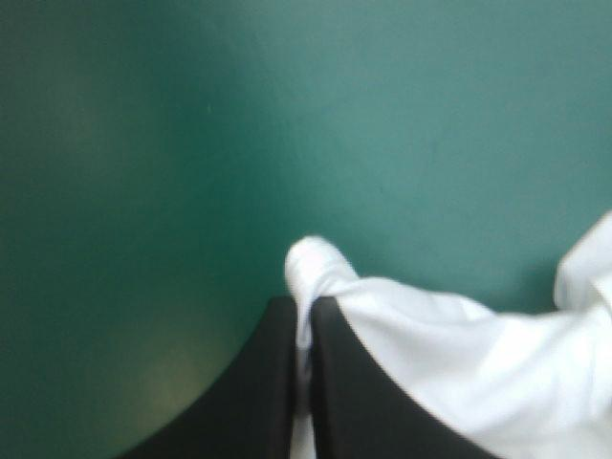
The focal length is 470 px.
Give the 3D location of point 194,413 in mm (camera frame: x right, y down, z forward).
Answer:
(-16, 30, 69)

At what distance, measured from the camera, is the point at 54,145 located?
259 millimetres

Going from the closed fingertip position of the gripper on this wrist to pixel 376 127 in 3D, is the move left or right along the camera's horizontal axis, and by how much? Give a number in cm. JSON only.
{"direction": "right", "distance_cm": 3.6}

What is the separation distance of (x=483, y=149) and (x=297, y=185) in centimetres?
9.2

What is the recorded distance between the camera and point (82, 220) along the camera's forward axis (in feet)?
0.827

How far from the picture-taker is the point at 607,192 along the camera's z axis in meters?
0.221

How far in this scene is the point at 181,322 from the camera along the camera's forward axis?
239 mm

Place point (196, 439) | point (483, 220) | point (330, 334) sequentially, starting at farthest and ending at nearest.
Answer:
point (483, 220) > point (330, 334) > point (196, 439)

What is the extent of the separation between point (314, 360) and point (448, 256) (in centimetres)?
14.6

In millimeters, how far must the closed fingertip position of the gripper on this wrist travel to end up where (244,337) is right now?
124

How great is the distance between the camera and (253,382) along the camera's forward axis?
78mm

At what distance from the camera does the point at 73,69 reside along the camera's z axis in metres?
0.263

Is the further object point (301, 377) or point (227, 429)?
point (301, 377)

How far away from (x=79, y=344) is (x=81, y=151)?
10.1 centimetres

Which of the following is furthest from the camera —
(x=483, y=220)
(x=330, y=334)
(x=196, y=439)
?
(x=483, y=220)

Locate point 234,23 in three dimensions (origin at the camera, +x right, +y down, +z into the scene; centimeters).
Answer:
(-3.6, -9.8, 25.4)

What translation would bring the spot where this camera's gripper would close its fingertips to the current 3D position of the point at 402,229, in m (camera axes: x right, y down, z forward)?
(0.047, -0.020, 0.111)

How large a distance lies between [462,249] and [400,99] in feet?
0.262

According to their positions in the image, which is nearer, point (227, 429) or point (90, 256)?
point (227, 429)

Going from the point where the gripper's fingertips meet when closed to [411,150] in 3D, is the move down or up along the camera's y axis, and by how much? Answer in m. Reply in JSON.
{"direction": "up", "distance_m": 0.059}

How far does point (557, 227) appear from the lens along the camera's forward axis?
0.222 m

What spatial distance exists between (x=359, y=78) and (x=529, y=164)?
9.3cm

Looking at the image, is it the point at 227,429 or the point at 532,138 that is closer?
the point at 227,429

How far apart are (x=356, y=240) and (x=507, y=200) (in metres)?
0.074

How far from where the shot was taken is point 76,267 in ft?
0.818

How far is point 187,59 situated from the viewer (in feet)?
0.836

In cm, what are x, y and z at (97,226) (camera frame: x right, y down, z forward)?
(-10.8, 1.1, 25.1)
